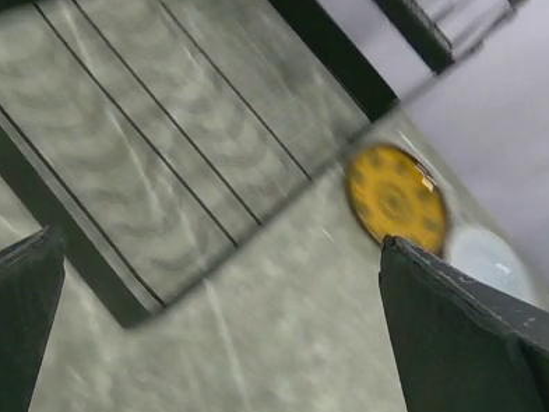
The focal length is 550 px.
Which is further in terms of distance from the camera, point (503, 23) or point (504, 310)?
point (503, 23)

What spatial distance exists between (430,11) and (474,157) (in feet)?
0.668

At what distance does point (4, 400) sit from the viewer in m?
0.113

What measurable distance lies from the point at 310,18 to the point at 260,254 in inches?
11.63

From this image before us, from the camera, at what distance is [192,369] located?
43.8cm

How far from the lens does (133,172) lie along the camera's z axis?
1.524 feet

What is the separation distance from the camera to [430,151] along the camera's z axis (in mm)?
750

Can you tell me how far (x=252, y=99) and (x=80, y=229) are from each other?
0.276 metres

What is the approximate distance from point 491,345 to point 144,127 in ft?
1.436

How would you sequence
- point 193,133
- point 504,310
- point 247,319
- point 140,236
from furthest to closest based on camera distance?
1. point 193,133
2. point 247,319
3. point 140,236
4. point 504,310

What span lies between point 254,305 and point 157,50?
26.4 centimetres

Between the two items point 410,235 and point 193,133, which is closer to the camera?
point 193,133

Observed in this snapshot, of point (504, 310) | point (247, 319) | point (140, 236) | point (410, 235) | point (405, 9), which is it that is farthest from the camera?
point (410, 235)

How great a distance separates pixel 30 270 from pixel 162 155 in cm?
37.1

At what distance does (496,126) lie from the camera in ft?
2.365

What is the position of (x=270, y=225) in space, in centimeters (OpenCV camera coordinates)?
(-0.5, 1.9, 54.2)

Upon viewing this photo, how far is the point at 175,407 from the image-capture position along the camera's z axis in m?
0.419

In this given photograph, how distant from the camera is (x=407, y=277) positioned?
0.128 meters

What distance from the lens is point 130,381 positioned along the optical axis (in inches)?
16.04

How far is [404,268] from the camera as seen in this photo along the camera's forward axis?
5.12 inches

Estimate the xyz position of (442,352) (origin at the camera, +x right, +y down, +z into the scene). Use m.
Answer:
(0.031, 0.028, 0.106)

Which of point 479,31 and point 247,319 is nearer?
point 247,319

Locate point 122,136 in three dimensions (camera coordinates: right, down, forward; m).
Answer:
(-0.133, -0.061, 0.470)
